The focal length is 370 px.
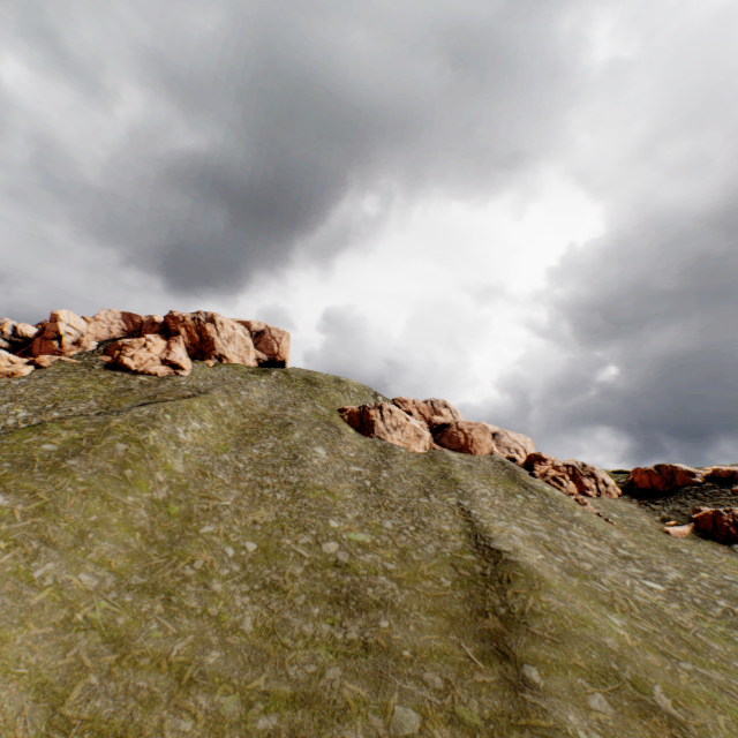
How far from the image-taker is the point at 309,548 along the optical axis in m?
26.8

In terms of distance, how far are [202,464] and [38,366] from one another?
42.0m

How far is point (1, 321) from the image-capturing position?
2709 inches

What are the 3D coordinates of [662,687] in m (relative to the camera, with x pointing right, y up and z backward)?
(13.91, -15.11, -17.48)

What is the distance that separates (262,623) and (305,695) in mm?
4842

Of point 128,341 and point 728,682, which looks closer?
point 728,682

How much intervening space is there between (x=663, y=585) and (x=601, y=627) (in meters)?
12.5

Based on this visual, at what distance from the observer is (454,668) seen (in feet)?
57.7

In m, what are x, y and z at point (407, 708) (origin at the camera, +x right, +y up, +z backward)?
(1.62, -14.23, -15.46)

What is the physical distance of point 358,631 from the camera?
64.5ft

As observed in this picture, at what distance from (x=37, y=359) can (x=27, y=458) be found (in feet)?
138

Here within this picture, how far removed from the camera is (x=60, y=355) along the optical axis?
63.0 metres

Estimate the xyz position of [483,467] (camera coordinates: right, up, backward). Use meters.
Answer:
(15.16, -13.03, -48.75)

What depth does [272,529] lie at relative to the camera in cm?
2845

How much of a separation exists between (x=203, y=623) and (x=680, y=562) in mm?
39126

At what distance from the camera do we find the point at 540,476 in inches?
1914

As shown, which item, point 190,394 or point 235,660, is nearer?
point 235,660

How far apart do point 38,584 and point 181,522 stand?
9382 millimetres

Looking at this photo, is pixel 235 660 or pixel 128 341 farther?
pixel 128 341

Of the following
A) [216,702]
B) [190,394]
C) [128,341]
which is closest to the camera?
[216,702]

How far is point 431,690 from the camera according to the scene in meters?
16.4

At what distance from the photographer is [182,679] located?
51.7 feet

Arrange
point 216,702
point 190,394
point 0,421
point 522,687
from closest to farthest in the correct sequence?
1. point 216,702
2. point 522,687
3. point 0,421
4. point 190,394
